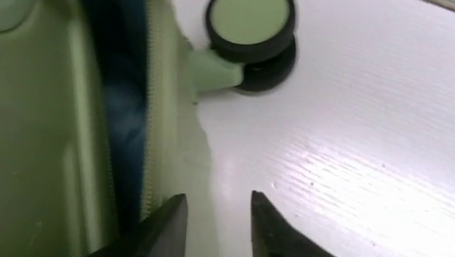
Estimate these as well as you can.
How distant is the wheel at (250,16) from the gripper fingertips? A rough figure will do.
=> 13 cm
